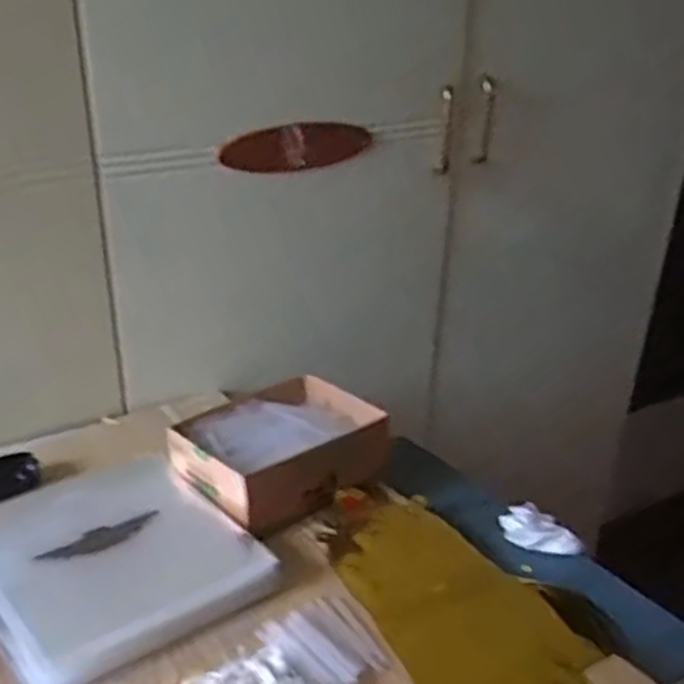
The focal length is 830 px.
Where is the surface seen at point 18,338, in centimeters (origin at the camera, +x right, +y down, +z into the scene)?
(-36.4, -0.3, 91.9)

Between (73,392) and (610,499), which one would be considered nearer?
(73,392)

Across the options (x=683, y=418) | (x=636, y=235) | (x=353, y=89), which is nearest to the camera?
(x=636, y=235)

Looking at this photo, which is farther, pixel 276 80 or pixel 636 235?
pixel 276 80

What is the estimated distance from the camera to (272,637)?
0.620 m

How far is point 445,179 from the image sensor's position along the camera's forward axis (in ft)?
3.737

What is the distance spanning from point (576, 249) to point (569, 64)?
0.221 metres

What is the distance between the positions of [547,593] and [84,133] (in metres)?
0.627

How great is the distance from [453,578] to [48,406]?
1.681 feet

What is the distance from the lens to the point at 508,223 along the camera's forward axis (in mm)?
1178

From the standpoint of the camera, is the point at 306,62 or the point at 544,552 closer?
the point at 544,552

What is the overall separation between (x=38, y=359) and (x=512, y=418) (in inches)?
29.36

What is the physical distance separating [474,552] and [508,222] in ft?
1.842

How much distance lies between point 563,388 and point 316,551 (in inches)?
24.97

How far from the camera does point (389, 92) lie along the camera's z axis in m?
1.128

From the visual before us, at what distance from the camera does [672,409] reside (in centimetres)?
128.6

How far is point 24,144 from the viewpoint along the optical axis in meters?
0.858

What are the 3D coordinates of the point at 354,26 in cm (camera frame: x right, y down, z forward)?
(1.3, -40.0, 113.0)

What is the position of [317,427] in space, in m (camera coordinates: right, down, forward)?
(-0.024, 0.084, 0.803)

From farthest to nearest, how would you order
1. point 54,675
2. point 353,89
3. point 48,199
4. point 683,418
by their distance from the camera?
1. point 683,418
2. point 353,89
3. point 48,199
4. point 54,675

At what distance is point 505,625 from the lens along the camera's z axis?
0.709m

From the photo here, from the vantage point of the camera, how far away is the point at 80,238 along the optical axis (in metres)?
0.891

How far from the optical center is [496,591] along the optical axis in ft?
2.379
